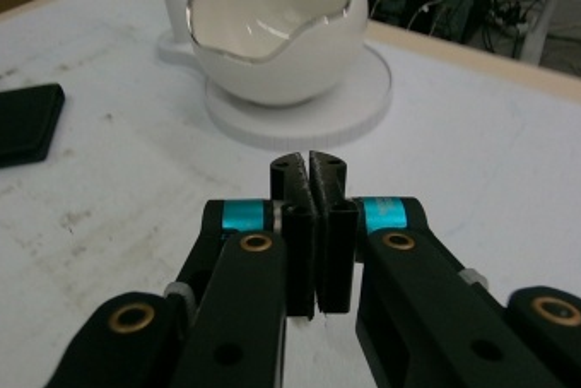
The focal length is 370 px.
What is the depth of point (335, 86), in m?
0.32
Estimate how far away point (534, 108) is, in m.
0.30
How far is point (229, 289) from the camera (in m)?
0.06
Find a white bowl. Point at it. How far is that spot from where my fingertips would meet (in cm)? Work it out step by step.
Where the fingertips would meet: at (304, 226), depth ≈ 11.2 cm
White bowl: at (260, 65), depth ≈ 24.5 cm
Forward = object depth - fingertip depth = 24.5 - 11.2 = 13.3 cm
Right of the fingertips ≈ -1.8 cm
Down from the fingertips ≈ -9.8 cm
Straight-line distance = sqrt(forward^2 + right^2 + down^2) = sqrt(13.3^2 + (-1.8)^2 + (-9.8)^2) = 16.6 cm
